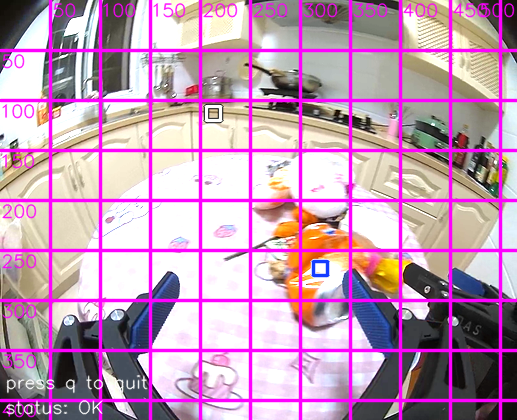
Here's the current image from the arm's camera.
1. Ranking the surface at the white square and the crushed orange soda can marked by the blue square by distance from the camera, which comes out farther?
the surface at the white square
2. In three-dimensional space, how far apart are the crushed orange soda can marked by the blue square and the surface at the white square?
48.1 inches
